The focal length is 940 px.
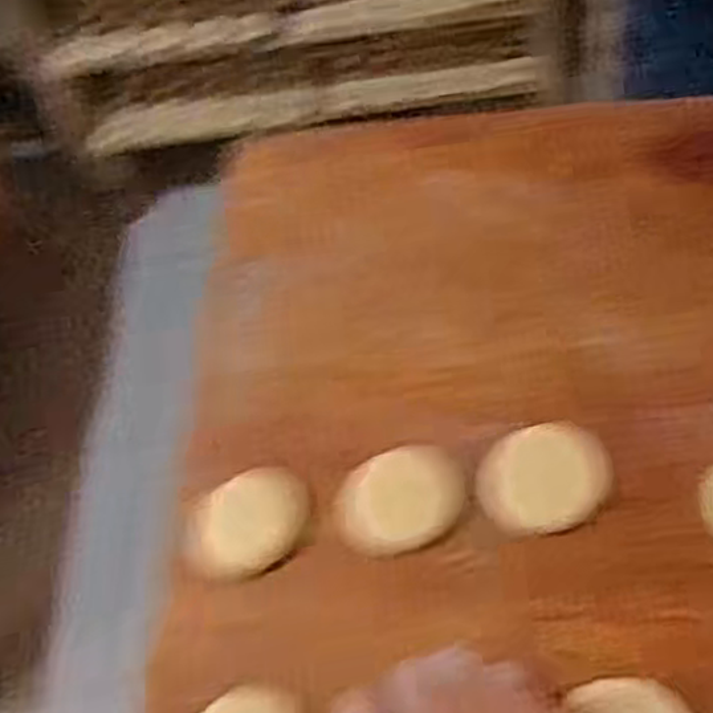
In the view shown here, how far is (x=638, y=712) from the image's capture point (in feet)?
1.596

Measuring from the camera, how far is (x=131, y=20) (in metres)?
1.713

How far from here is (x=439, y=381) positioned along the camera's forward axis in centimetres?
66.7

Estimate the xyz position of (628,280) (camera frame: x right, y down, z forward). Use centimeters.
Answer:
(19.8, -5.4, 66.2)

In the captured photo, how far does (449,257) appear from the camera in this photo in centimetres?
68.1

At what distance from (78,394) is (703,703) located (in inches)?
69.54

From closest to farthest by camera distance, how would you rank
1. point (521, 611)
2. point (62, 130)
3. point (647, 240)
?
point (521, 611) < point (647, 240) < point (62, 130)

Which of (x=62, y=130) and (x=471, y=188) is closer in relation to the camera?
(x=471, y=188)

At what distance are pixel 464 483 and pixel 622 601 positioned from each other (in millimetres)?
115

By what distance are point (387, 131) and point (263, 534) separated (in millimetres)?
303

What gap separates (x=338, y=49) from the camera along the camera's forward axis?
1.858 metres

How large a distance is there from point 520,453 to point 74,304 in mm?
1472

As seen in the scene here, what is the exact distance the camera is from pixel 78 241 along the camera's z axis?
6.420ft

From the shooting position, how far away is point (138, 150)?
1882 millimetres

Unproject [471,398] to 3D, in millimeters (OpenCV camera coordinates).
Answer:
(82, 28, 666)

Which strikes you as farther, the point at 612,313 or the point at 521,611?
the point at 612,313

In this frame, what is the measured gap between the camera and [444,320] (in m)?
0.675

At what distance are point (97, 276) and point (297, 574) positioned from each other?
1466mm

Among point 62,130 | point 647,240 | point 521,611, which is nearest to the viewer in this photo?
point 521,611

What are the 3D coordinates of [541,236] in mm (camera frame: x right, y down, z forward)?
(136, -88, 677)

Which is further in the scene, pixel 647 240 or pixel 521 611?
pixel 647 240

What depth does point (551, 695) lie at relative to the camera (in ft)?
1.587

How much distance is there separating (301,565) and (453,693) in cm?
14.1
